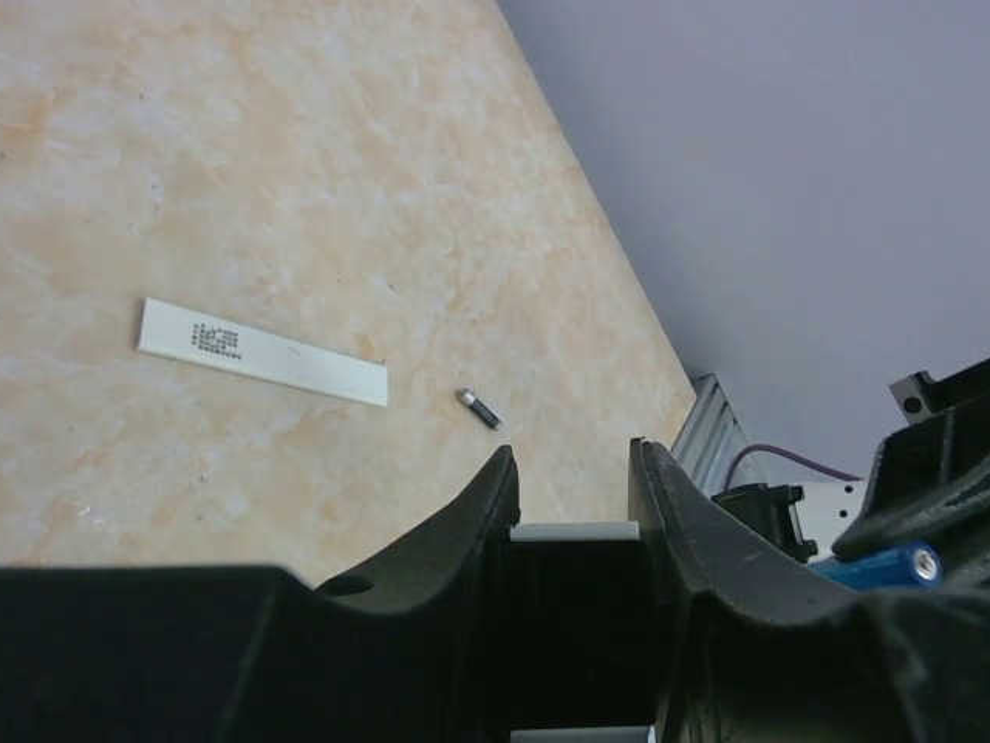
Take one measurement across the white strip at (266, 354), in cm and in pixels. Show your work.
Real size: about 14.7 cm
Endpoints: (142, 323), (387, 385)
Apparent size = sqrt((387 - 142)^2 + (385 - 323)^2) = 253 px
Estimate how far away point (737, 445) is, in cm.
90.6
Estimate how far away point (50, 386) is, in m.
0.293
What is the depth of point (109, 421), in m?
0.308
